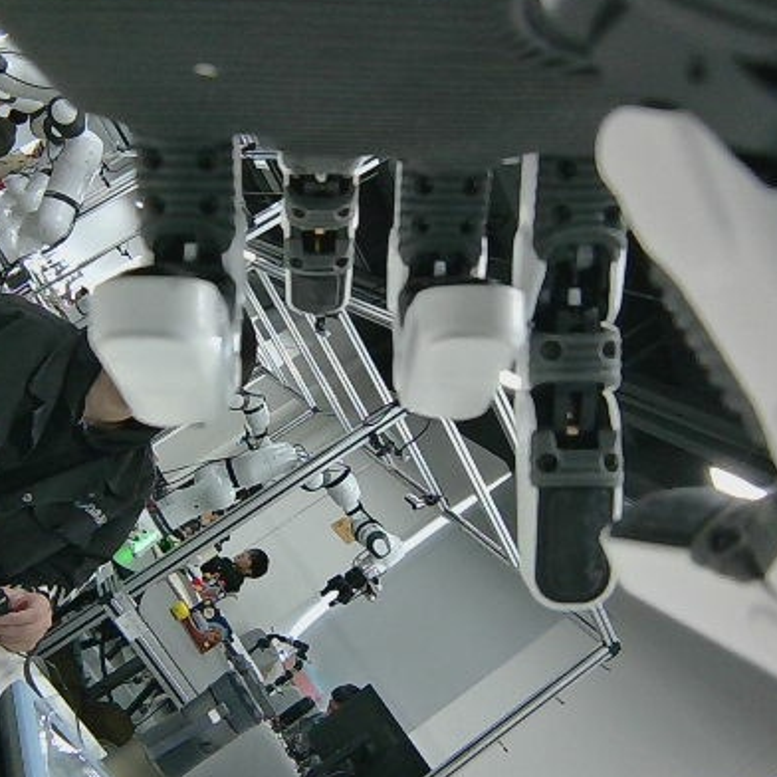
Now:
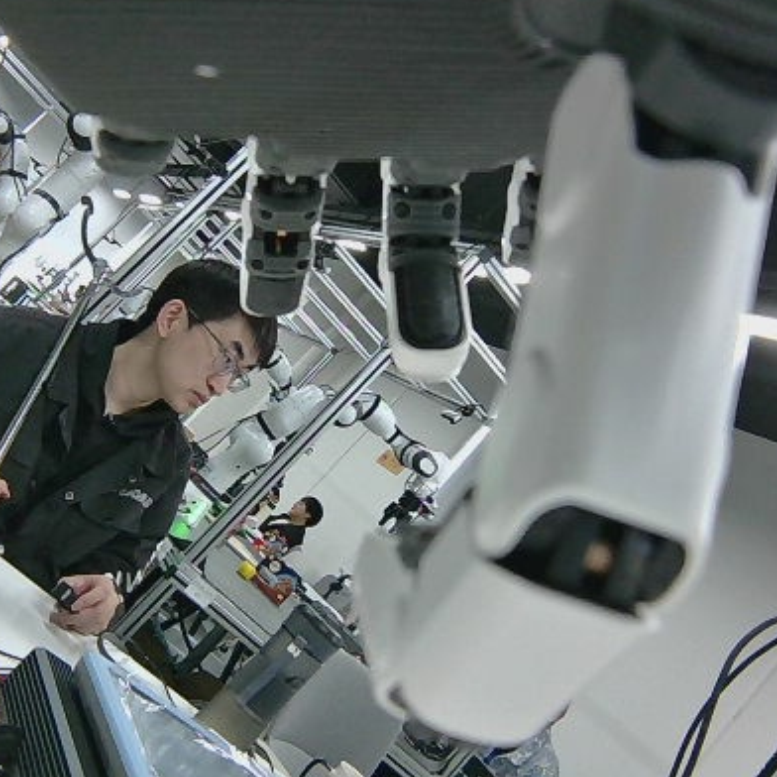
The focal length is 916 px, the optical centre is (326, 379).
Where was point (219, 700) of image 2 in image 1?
[129, 749]
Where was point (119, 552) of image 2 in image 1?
[61, 567]
